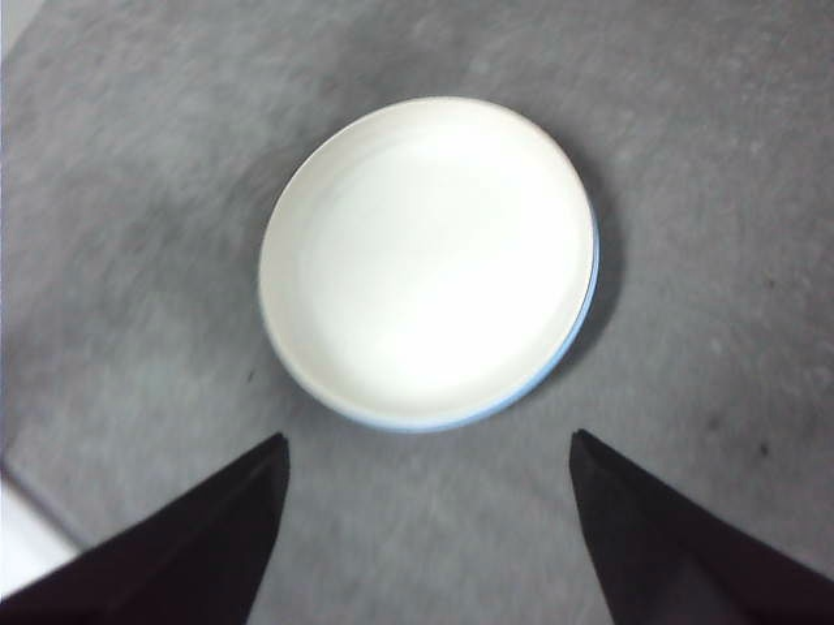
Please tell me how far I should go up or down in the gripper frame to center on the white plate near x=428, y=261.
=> Move the gripper 31mm down.
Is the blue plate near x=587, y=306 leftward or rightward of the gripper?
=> Easy: right.
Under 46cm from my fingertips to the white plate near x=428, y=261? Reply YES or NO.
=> YES
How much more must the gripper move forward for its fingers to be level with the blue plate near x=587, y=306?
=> 180mm along the approach axis.
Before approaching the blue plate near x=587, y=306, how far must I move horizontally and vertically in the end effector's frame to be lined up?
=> Go 82mm right and 36mm down.
